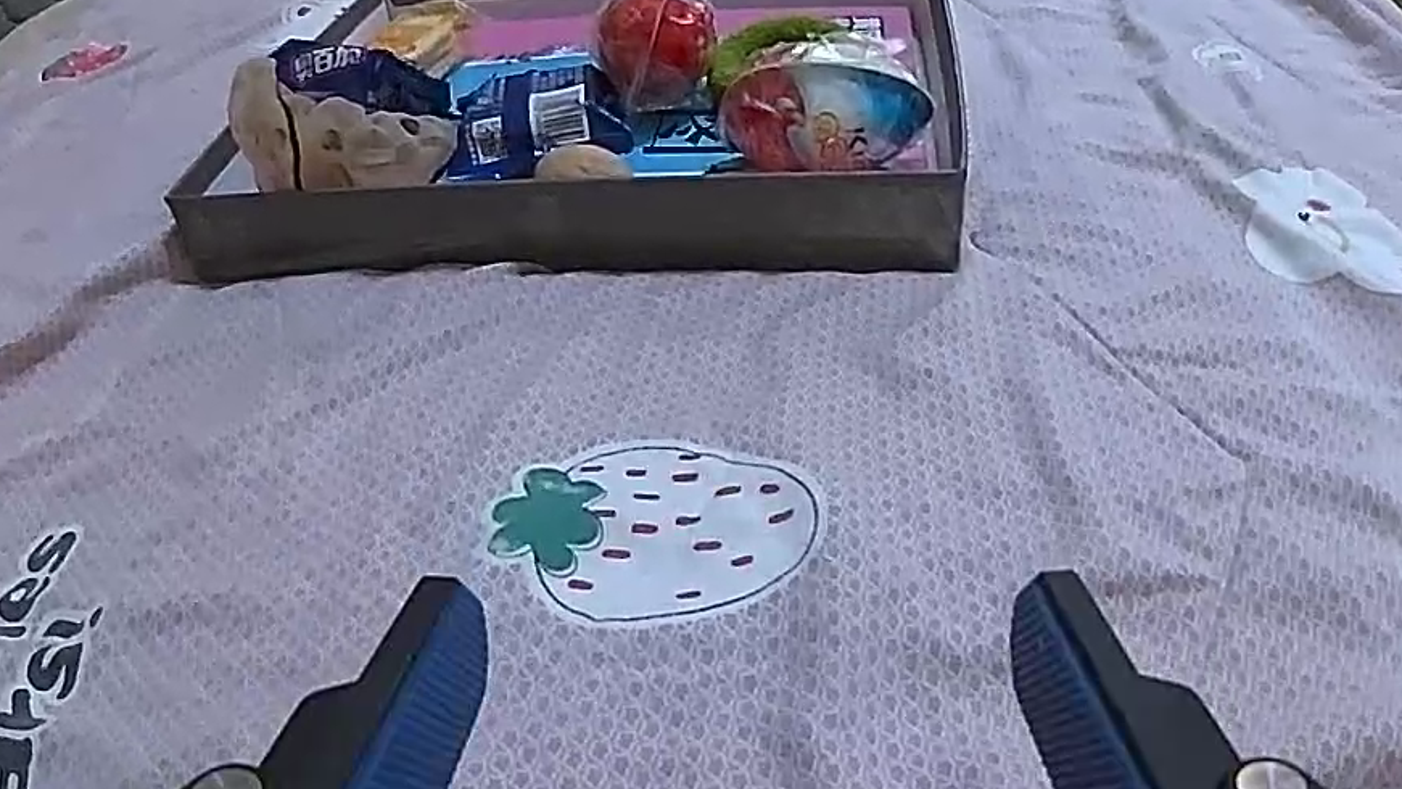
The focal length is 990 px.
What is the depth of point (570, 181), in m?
0.314
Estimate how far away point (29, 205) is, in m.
0.397
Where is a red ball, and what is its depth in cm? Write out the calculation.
Location: (652, 34)
Opposite edges: (596, 52), (716, 35)
Size in pixels = √((716 - 596)² + (52 - 35)²) = 121 px
Physical size ≈ 4.8 cm
Depth = focal length × physical size / size in pixels = 990 × 4.8 / 121 = 39.3 cm
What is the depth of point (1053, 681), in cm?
10.1
